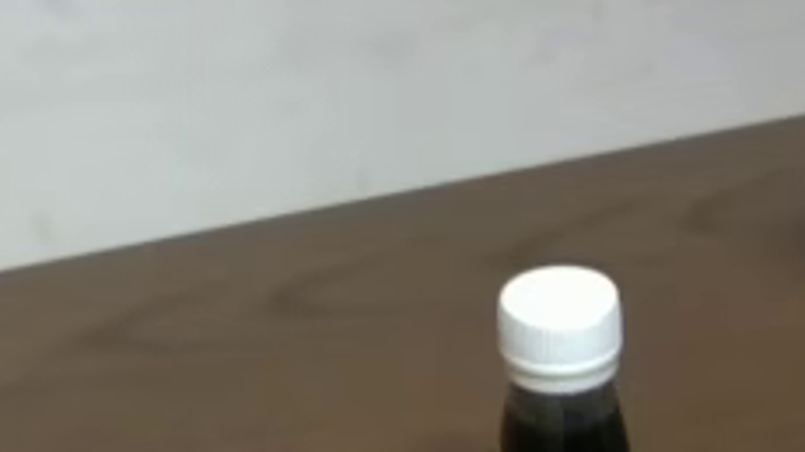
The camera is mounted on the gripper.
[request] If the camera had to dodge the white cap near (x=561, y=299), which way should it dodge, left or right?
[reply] left
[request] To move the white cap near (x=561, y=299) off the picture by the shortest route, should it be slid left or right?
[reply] right
